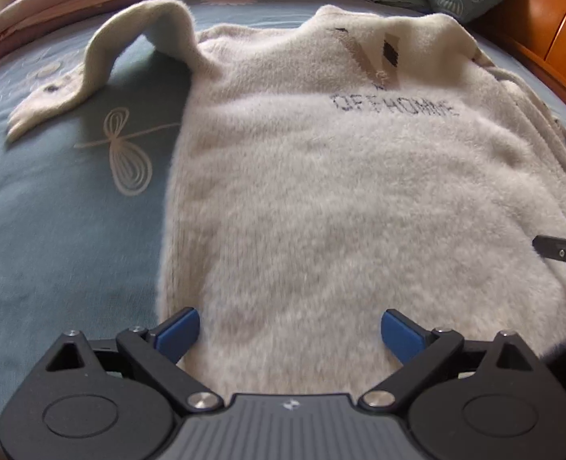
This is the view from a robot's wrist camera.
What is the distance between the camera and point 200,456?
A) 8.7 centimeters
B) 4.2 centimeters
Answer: B
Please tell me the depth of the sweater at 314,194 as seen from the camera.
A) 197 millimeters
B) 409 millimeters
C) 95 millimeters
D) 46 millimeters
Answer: A
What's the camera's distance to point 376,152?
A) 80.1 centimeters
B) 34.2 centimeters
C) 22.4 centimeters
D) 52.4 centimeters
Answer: C
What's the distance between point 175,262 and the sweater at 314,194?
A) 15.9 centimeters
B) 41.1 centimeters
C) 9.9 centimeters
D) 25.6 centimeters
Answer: C
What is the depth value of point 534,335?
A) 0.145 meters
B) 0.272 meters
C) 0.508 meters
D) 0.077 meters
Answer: A
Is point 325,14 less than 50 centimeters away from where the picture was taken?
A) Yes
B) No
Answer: A
